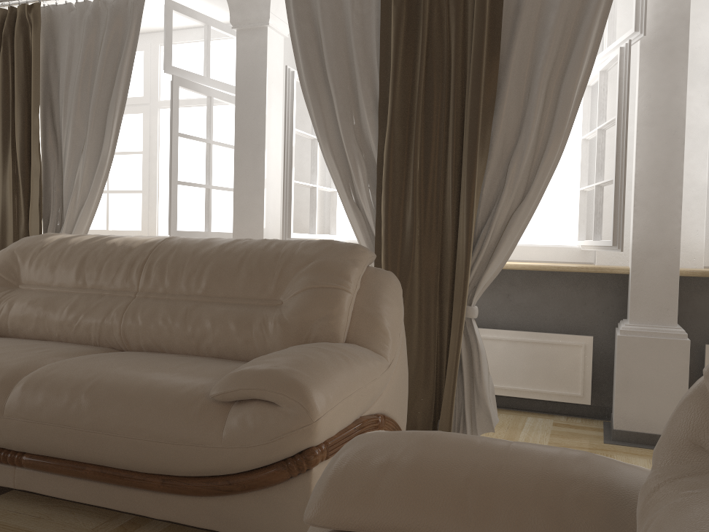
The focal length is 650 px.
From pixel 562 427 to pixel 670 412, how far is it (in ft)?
1.69

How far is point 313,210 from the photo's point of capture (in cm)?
368

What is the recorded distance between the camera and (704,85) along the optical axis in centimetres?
318

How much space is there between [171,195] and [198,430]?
211cm

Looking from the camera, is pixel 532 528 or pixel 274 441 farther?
pixel 274 441

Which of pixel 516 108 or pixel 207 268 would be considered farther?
pixel 516 108

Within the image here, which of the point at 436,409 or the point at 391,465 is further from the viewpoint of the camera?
the point at 436,409

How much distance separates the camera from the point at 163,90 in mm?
4480

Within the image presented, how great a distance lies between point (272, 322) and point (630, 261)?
1780 mm

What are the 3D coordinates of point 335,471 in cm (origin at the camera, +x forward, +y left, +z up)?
(105, 3, -33)

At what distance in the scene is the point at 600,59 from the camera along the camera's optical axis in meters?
3.23

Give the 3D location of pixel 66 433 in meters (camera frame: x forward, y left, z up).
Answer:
(1.92, 0.85, -0.49)

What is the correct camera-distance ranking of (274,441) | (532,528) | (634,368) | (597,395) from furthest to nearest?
(597,395) → (634,368) → (274,441) → (532,528)

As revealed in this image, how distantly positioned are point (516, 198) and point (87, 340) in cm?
188

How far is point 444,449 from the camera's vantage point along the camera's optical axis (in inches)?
41.8

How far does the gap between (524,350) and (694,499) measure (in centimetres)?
277

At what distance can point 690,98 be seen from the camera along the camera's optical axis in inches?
126

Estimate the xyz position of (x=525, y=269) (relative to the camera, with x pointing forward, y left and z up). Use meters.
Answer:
(3.27, -0.86, -0.02)

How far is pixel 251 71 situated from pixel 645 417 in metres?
2.70

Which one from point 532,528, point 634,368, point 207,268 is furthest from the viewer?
point 634,368

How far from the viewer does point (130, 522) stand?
203 centimetres

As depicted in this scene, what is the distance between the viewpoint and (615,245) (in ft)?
9.32

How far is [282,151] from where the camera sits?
4.00 meters
